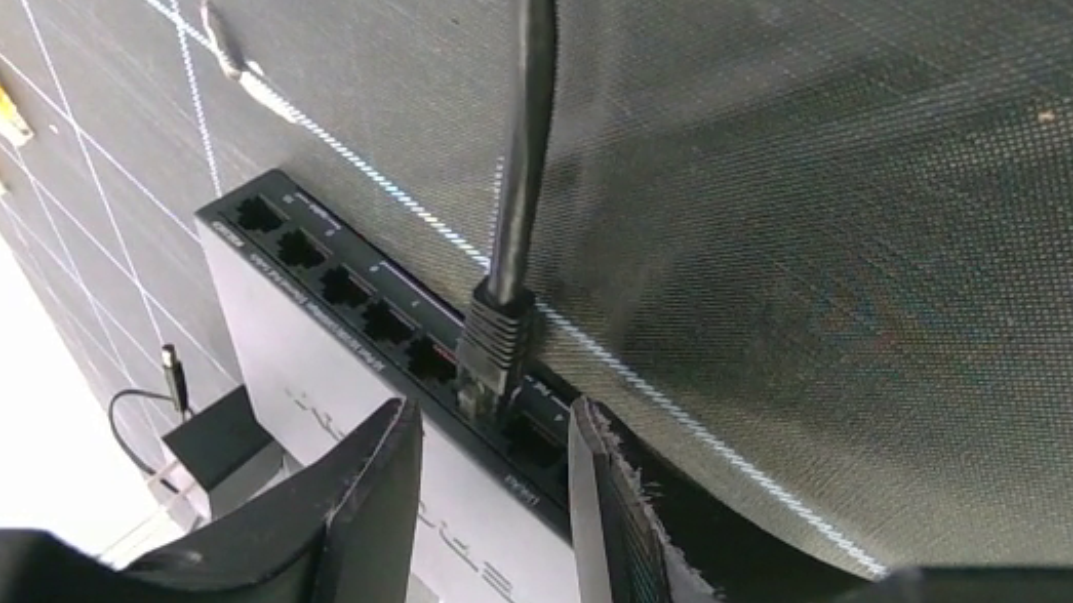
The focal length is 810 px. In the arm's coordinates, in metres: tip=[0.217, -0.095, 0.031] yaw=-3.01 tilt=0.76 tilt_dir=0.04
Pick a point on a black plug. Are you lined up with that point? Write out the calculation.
Black plug: pixel (495, 347)
Where the gripper would land if lowered vertically: (539, 373)
Offset right in the picture ~ -0.006 m
Offset up in the picture ~ 0.007 m
Picture right, in the arm's axes = (cos(yaw), sin(yaw)) = (cos(-3.01), sin(-3.01)) = (-0.991, -0.131)
Picture up, in the arm's axes = (-sin(yaw), cos(yaw)) = (0.131, -0.991)
Move = offset right * picture right + offset up * picture up = -0.006 * (-0.991, -0.131) + 0.007 * (0.131, -0.991) = (0.007, -0.006) m
Target = tip + move = (0.217, -0.095) + (0.007, -0.006) = (0.224, -0.101) m
Distance to move = sqrt(0.007**2 + (-0.006)**2) = 0.009 m
Lined up (within 0.02 m)? 0.009 < 0.02, so yes
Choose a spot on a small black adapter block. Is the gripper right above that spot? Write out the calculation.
Small black adapter block: pixel (220, 441)
Where the gripper would land if lowered vertically: (539, 373)
Offset right in the picture ~ -0.161 m
Offset up in the picture ~ -0.168 m
Picture right, in the arm's axes = (cos(yaw), sin(yaw)) = (cos(-3.01), sin(-3.01)) = (-0.991, -0.131)
Picture up, in the arm's axes = (-sin(yaw), cos(yaw)) = (0.131, -0.991)
Move = offset right * picture right + offset up * picture up = -0.161 * (-0.991, -0.131) + (-0.168) * (0.131, -0.991) = (0.138, 0.188) m
Target = tip + move = (0.217, -0.095) + (0.138, 0.188) = (0.355, 0.093) m
Distance to move = sqrt(0.138**2 + 0.188**2) = 0.233 m
Lined up (within 0.02 m)? 0.233 >= 0.02, so no
